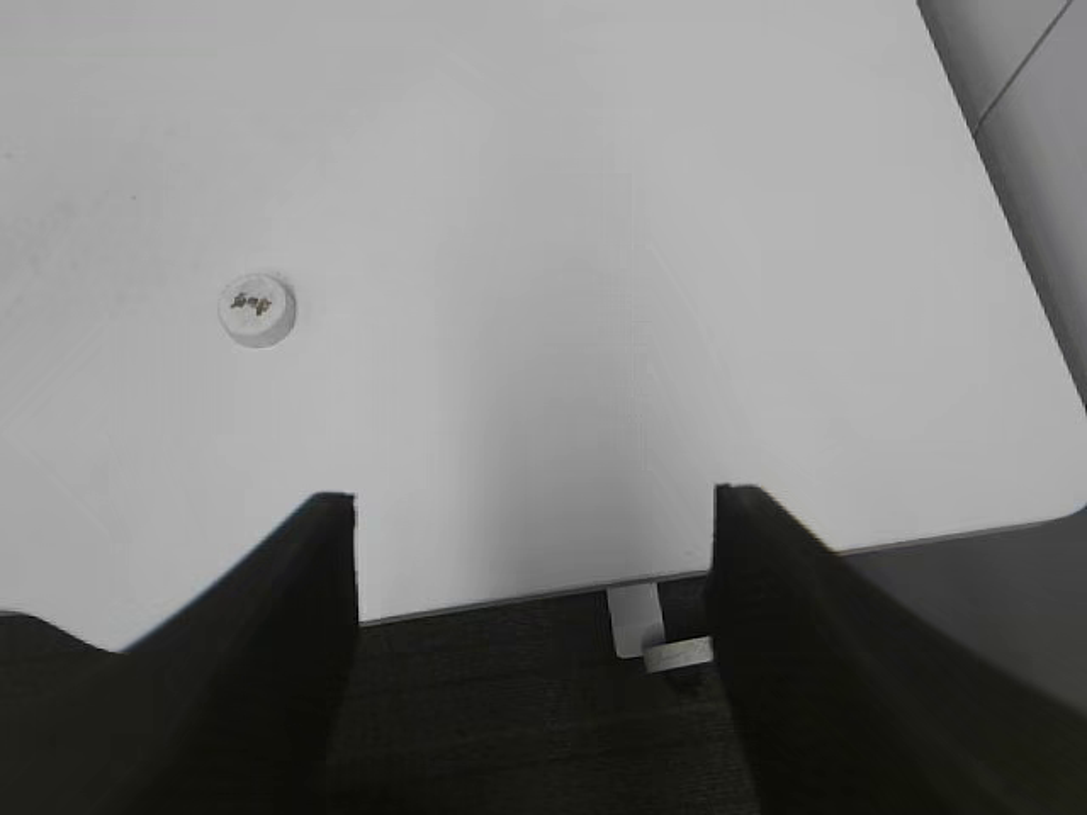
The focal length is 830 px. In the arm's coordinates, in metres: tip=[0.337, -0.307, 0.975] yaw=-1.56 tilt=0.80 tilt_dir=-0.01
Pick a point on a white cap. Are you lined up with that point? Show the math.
White cap: at (255, 304)
Going straight down, the gripper lands at: (513, 682)
Error right in the image: about -0.114 m
Error up in the image: about 0.142 m
Image right, in the arm's axes = (cos(yaw), sin(yaw)) = (cos(-1.56), sin(-1.56)) = (0.011, -1.000)
Image up, in the arm's axes = (-sin(yaw), cos(yaw)) = (1.000, 0.011)
Move = error right * image right + error up * image up = -0.114 * (0.011, -1.000) + 0.142 * (1.000, 0.011) = (0.141, 0.116) m
Goal = tip + move = (0.337, -0.307) + (0.141, 0.116) = (0.478, -0.191) m
Length of the move = sqrt(0.141^2 + 0.116^2) = 0.183 m
Lined up (within 0.02 m)? 0.183 >= 0.02, so no
